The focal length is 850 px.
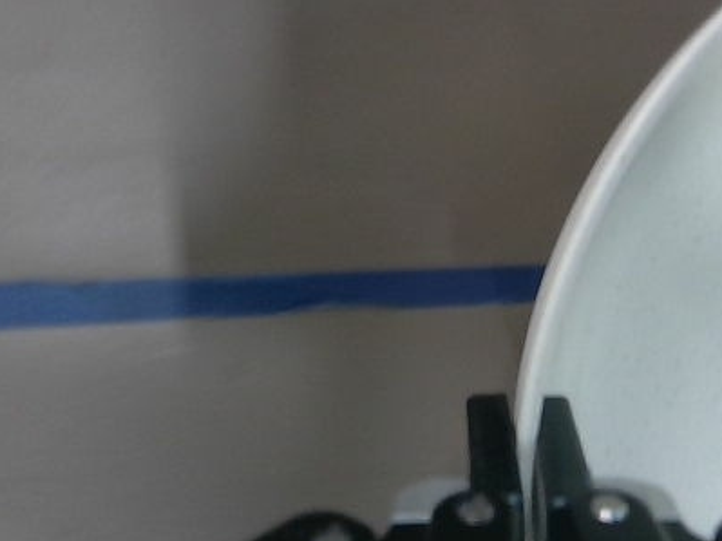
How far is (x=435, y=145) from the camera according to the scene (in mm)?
224

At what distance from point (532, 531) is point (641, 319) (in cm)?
4.7

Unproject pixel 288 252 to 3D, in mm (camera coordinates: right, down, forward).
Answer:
(-18, -5, 221)

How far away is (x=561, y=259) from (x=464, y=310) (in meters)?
0.107

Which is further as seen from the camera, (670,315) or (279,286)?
(279,286)

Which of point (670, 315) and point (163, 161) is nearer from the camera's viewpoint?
point (670, 315)

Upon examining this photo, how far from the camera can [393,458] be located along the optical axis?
247 mm

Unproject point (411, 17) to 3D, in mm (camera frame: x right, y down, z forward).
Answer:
(13, -65, 214)

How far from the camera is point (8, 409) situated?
0.212 m

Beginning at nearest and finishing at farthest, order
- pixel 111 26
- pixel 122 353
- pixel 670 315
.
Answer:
pixel 670 315
pixel 111 26
pixel 122 353

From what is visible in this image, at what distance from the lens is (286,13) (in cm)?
20.5

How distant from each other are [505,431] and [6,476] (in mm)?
136

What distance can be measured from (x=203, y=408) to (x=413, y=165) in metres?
0.083

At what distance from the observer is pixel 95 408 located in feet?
0.715

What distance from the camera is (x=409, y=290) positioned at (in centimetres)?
23.3

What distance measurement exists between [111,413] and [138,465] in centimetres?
1.6

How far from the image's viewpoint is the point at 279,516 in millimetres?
242

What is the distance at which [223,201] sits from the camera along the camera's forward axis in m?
0.213

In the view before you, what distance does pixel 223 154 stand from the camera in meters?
0.210

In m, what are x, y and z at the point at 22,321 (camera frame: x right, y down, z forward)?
(-0.078, 0.012, 0.207)

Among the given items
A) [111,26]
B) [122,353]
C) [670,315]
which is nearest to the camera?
[670,315]
